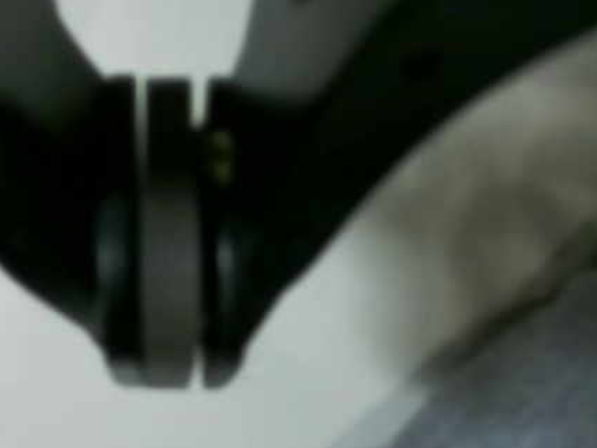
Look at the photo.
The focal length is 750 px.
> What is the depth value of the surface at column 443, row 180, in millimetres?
Approximately 258 millimetres.
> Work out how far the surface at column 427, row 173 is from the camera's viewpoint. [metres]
It's roughly 0.255 metres from the lens.
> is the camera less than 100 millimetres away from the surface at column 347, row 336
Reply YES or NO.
NO
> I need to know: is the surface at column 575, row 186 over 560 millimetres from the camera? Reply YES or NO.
NO
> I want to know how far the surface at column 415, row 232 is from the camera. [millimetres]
About 257 millimetres from the camera.
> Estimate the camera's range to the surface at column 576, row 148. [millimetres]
Looks like 279 millimetres.
